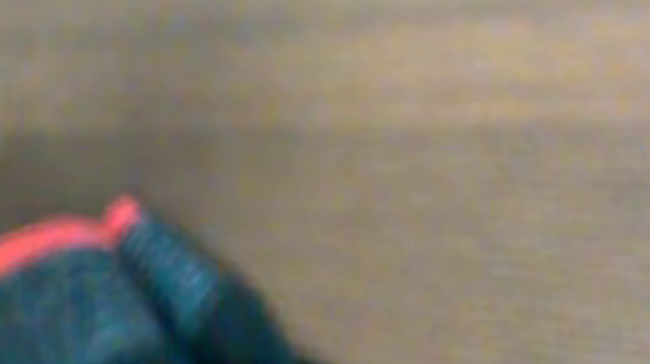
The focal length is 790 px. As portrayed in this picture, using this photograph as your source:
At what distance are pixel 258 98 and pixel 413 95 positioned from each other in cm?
5.2

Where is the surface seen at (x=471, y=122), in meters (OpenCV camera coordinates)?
(0.044, -0.018, 0.262)

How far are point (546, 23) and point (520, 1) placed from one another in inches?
0.44

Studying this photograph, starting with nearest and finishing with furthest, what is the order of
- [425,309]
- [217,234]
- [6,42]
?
[425,309] → [217,234] → [6,42]

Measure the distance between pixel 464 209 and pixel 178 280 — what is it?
9.1 centimetres

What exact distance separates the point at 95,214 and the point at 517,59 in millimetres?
151

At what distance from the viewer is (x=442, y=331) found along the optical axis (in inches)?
9.67

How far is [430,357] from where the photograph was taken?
0.801 feet

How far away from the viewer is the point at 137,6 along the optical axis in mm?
302

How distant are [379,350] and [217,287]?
0.177 ft

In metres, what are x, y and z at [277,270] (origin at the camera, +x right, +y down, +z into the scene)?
(-0.016, 0.029, 0.262)

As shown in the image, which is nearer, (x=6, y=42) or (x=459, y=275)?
(x=459, y=275)

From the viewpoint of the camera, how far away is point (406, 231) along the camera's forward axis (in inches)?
10.10

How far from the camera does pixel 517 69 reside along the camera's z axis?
26.4cm

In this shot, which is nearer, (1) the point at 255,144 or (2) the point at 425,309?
(2) the point at 425,309

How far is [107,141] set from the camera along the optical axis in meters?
0.289

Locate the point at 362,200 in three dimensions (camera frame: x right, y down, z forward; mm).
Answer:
(11, 6, 262)

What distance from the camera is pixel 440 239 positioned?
25.4 cm

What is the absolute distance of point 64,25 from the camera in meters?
0.308

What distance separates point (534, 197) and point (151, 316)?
12.0cm

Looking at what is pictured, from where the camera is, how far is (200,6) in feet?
0.971

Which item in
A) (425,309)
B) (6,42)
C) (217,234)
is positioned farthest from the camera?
(6,42)
